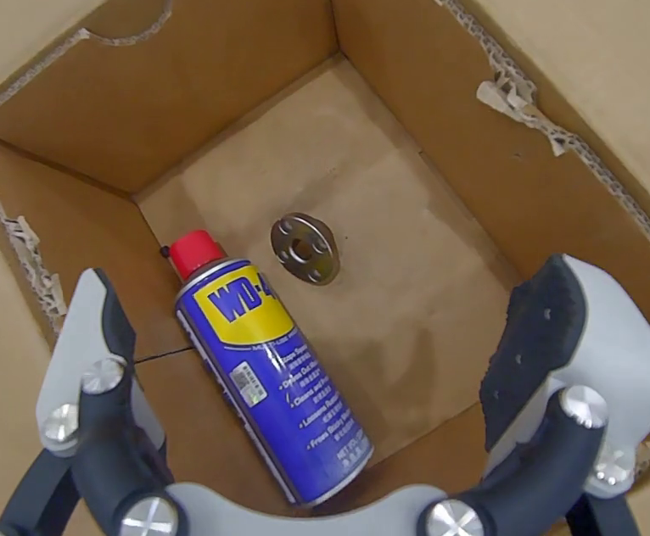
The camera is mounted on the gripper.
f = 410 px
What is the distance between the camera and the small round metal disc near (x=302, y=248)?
Around 11.7 inches

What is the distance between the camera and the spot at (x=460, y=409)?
Around 11.7 inches

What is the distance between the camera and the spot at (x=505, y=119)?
Around 7.2 inches

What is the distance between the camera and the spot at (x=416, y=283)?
Around 12.1 inches

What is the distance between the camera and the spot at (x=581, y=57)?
Around 5.8 inches

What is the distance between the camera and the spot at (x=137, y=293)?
Around 10.3 inches

